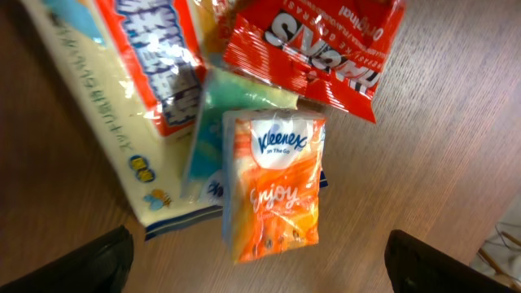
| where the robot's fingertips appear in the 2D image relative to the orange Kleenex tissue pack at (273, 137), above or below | below |
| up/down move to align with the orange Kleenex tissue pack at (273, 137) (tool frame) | 2.2 centimeters up |
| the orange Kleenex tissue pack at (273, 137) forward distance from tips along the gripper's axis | 4.5 centimeters |
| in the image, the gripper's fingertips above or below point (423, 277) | above |
